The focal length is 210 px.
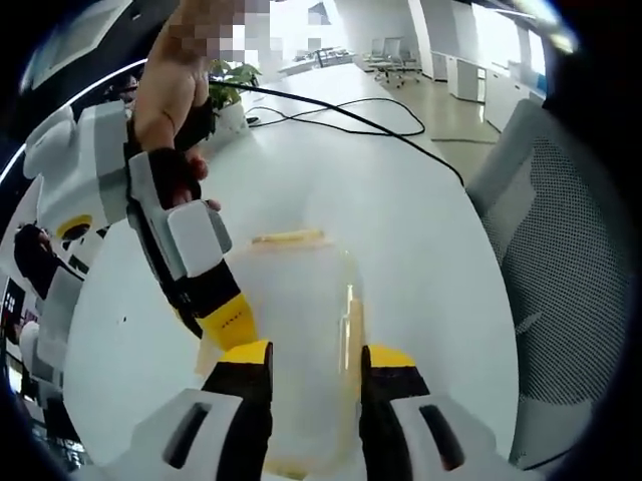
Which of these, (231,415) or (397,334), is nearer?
(231,415)

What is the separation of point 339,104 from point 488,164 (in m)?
0.50

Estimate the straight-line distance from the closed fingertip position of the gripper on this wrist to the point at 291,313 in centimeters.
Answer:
9.4

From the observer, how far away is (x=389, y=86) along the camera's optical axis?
9.482 ft

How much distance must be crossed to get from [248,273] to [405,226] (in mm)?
202

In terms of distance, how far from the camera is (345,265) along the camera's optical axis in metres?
0.23

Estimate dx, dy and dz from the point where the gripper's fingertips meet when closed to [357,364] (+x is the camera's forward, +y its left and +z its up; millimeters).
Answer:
(44, -38, -53)

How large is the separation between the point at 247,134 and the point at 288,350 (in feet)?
2.03

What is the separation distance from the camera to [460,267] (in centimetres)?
19.2

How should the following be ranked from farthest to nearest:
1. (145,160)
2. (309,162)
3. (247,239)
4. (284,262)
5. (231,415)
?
(309,162)
(247,239)
(284,262)
(145,160)
(231,415)

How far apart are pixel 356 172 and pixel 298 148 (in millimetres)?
168

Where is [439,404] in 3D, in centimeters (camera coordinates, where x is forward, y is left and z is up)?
(4.8, -4.1, -5.3)

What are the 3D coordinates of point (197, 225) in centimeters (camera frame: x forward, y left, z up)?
(8.1, 5.2, 1.0)

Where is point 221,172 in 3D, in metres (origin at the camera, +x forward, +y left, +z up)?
(0.453, 0.233, 0.182)

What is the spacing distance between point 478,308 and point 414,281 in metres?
0.08

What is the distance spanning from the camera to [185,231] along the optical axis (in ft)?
0.25

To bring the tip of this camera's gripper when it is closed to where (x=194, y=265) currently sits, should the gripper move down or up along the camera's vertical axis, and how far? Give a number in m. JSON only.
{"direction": "up", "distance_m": 0.043}

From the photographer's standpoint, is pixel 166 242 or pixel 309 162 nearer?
pixel 166 242

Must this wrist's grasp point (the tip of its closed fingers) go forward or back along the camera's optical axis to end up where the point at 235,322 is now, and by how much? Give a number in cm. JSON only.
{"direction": "back", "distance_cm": 2.4}

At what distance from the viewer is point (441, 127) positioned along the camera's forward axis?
1.81 meters

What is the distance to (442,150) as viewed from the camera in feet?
5.19

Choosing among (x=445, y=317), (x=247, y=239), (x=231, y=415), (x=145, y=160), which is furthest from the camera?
(x=247, y=239)

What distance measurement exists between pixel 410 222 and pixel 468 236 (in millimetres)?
78

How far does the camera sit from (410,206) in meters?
0.26

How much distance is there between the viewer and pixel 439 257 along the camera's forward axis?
0.675 feet

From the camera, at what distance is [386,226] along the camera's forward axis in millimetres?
246
